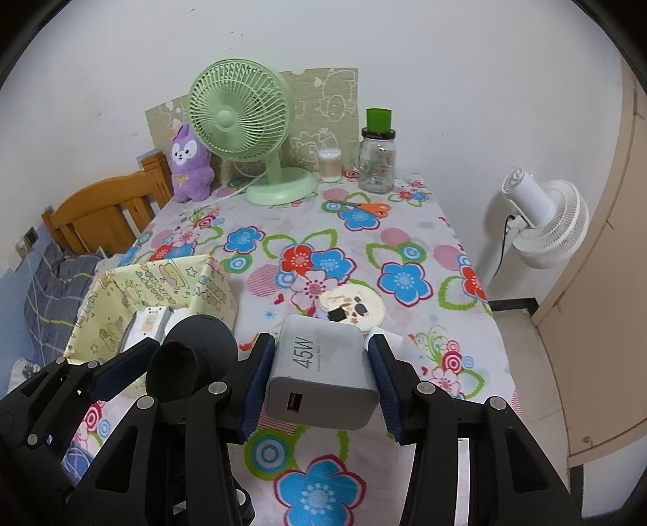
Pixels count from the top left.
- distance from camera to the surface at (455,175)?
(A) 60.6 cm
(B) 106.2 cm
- A
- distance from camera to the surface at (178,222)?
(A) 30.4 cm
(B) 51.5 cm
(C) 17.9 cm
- B
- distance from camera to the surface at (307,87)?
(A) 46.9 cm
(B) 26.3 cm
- A
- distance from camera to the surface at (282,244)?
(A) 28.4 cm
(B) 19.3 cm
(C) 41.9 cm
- C
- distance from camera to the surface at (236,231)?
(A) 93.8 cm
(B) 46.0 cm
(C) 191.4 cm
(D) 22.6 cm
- B
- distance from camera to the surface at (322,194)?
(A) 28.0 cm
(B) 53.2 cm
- B
